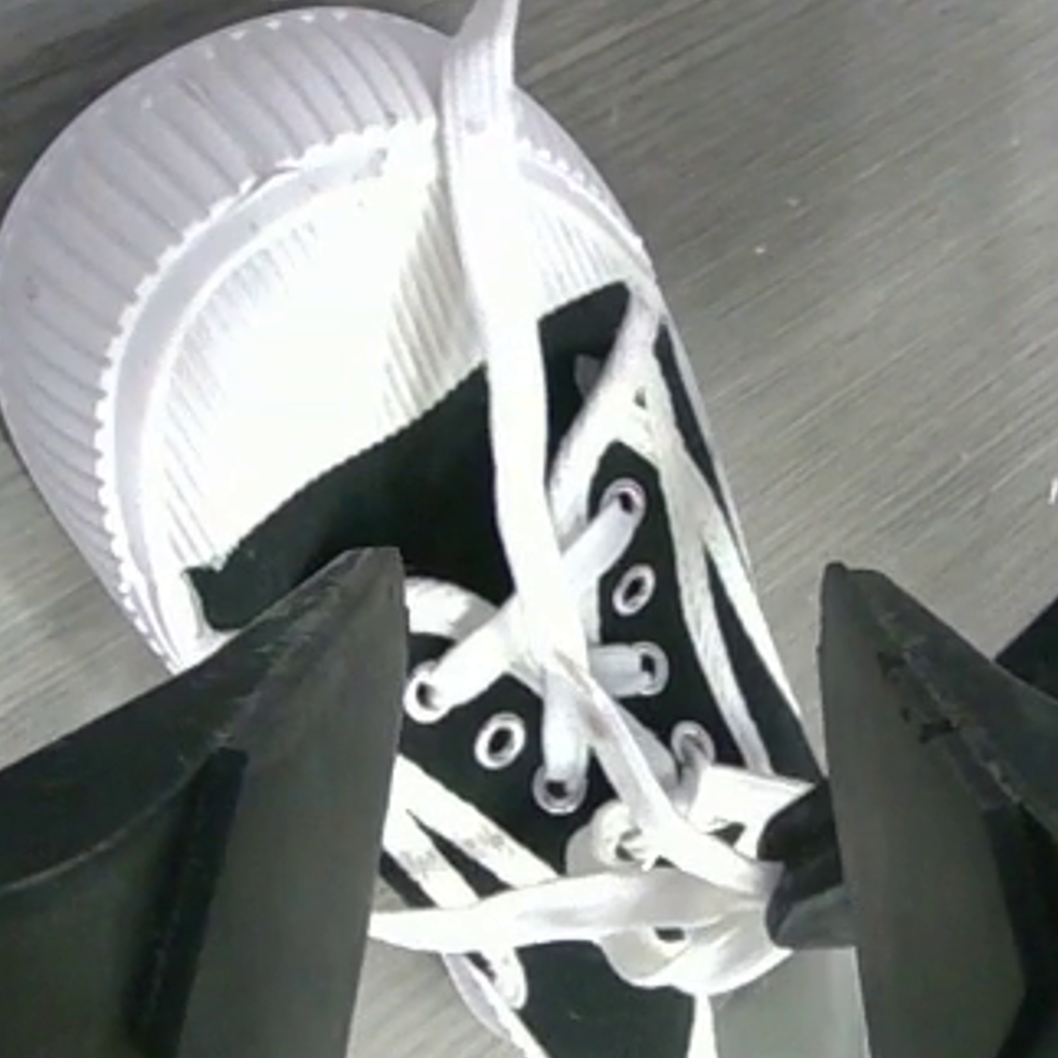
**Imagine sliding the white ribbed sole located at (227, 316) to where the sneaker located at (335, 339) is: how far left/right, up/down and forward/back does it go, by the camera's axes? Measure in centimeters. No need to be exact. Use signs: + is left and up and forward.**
[-1, 0, 1]

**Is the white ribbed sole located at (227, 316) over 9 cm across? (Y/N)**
N

